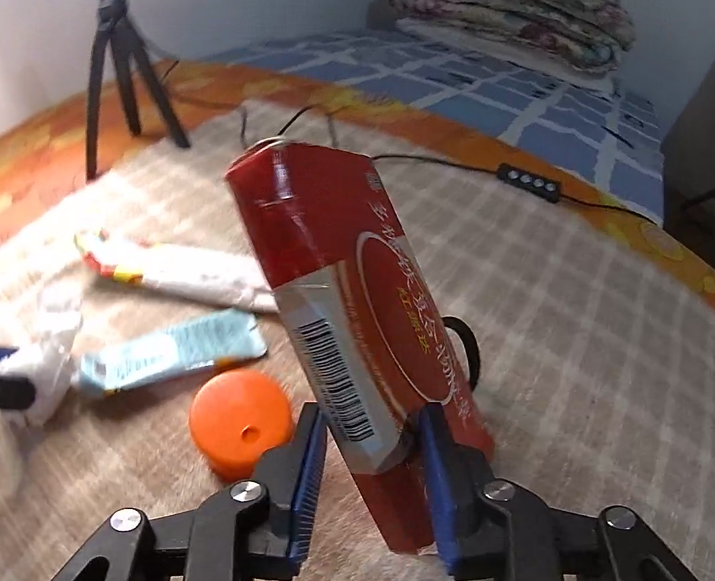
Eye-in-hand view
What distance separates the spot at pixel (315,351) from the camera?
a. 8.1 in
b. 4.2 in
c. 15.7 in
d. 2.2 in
b. 4.2 in
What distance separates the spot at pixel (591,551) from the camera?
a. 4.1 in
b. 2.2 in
b. 2.2 in
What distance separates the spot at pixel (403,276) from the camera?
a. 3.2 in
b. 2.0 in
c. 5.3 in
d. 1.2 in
c. 5.3 in
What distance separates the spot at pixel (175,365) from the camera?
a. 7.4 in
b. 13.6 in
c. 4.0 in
a. 7.4 in
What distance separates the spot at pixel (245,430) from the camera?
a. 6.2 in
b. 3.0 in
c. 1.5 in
a. 6.2 in
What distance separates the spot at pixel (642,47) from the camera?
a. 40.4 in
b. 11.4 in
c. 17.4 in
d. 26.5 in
a. 40.4 in
